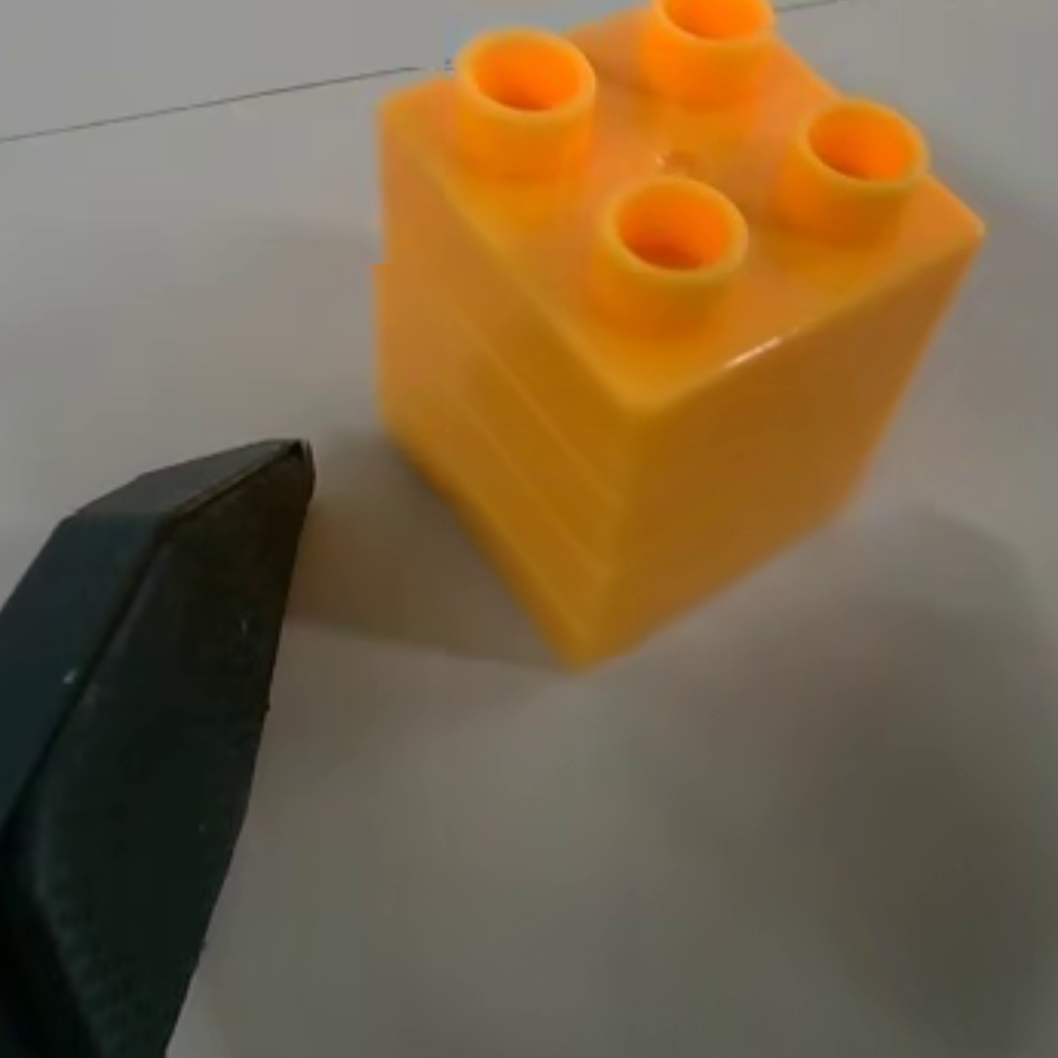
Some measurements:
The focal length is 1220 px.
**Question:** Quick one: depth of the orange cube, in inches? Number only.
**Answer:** 3.0

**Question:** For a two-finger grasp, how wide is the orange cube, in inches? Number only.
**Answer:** 1.9

